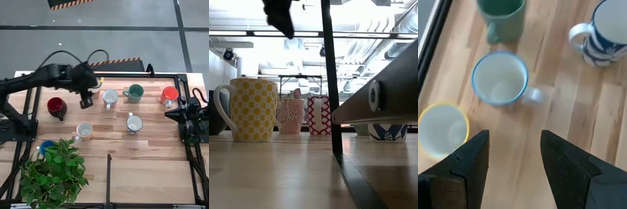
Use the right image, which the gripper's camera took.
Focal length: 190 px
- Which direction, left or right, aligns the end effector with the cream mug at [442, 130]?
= left
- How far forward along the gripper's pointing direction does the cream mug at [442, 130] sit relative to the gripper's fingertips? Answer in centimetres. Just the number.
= 17.1
